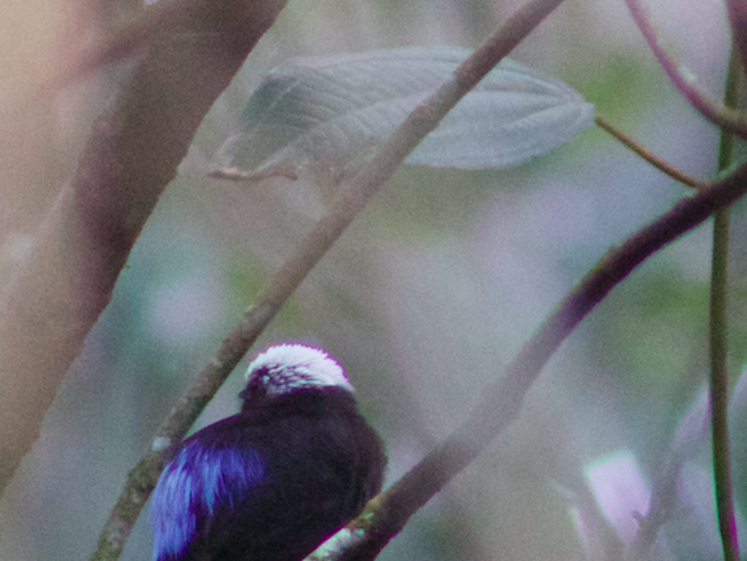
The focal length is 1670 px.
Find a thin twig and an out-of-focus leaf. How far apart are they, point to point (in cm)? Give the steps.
Thin twig: pixel (721, 411), depth ≈ 38.0 cm
Out-of-focus leaf: pixel (382, 99), depth ≈ 41.2 cm
Offset across the image ≈ 10.8 cm
Depth offset = 41.2 - 38.0 = 3.2 cm
Straight-line distance = sqrt(offset across the image^2 + depth offset^2) = sqrt(10.8^2 + 3.2^2) = 11.3 cm
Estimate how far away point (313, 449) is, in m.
0.585
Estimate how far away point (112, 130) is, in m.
0.431
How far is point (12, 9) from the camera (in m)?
0.453
